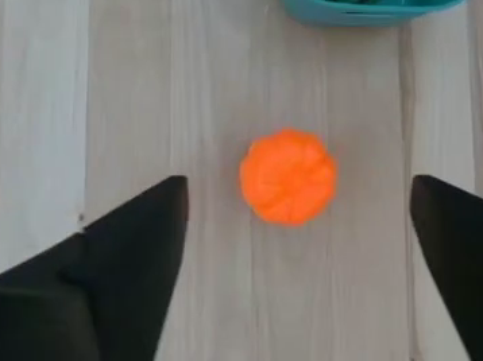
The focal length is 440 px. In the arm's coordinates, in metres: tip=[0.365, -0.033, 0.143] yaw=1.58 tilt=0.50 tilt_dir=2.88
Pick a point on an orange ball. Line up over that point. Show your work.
Orange ball: at (288, 175)
Spot straight below the gripper: (253, 190)
Error right in the image ≈ 0.017 m
Error up in the image ≈ 0.008 m
Image right, in the arm's axes = (cos(yaw), sin(yaw)) = (cos(1.58), sin(1.58)) = (-0.009, 1.000)
Image up, in the arm's axes = (-sin(yaw), cos(yaw)) = (-1.000, -0.009)
Move = error right × image right + error up × image up = 0.017 × (-0.009, 1.000) + 0.008 × (-1.000, -0.009) = (-0.008, 0.017) m
Target = tip + move = (0.365, -0.033) + (-0.008, 0.017) = (0.357, -0.016) m
Length of the move = √((-0.008)² + 0.017²) = 0.019 m
Lined up already (within 0.02 m)? 0.019 < 0.02, so yes
